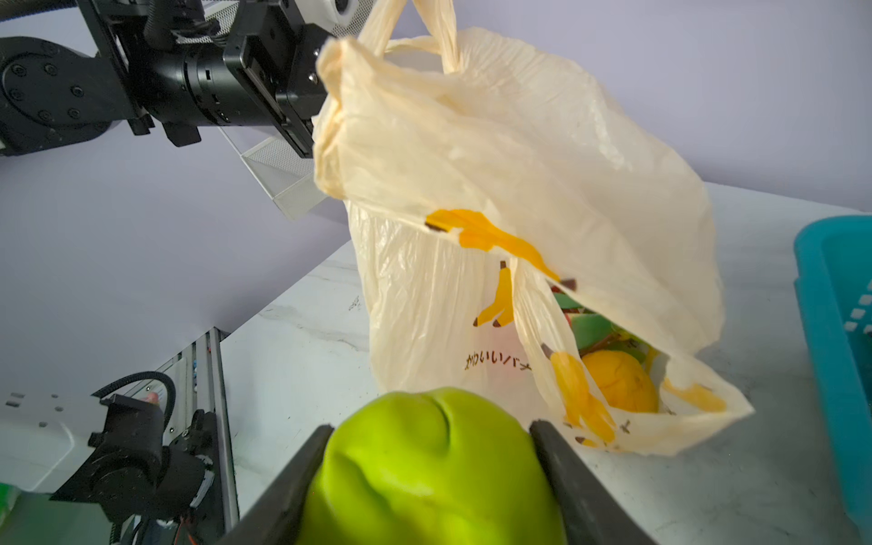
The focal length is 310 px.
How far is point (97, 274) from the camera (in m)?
0.505
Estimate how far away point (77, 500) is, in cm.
28.8
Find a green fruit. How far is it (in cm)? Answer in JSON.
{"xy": [428, 473], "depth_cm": 6.7}
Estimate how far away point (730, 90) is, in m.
0.369
